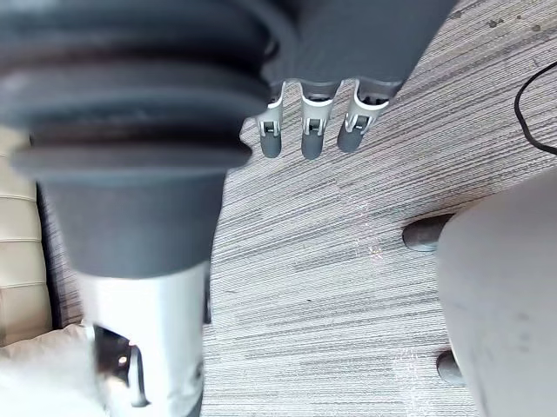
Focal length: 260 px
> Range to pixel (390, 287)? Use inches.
About 21.8 inches.
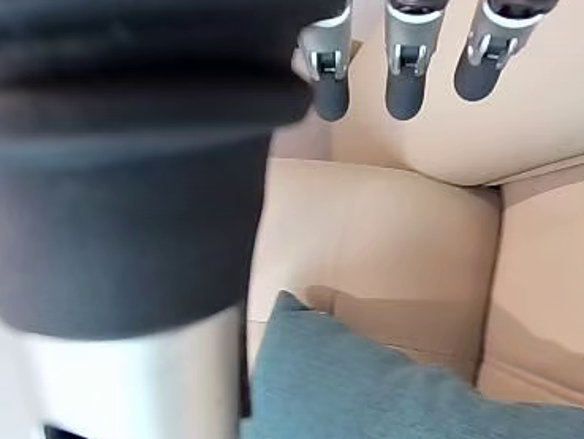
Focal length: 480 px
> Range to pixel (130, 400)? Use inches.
About 2.5 inches.
